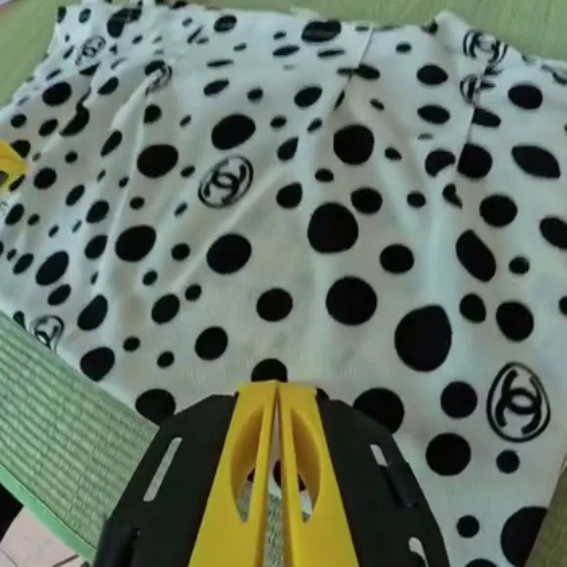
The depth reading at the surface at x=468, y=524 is 0.143 metres.
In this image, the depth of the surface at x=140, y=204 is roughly 0.258 metres.
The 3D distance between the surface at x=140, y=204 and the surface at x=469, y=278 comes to 0.213 metres.
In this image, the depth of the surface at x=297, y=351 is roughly 0.198 metres.
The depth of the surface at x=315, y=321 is 0.202 metres.
